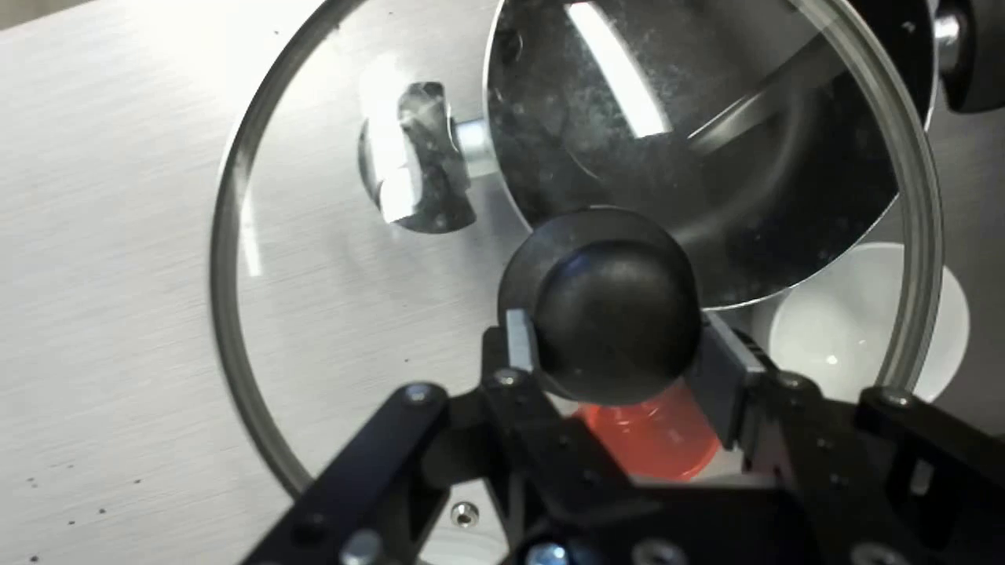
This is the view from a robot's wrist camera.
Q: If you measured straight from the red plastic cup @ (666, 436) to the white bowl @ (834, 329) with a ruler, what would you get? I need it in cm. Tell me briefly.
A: Somewhere around 15.4cm.
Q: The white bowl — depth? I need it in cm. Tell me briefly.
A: Maybe 44.6cm.
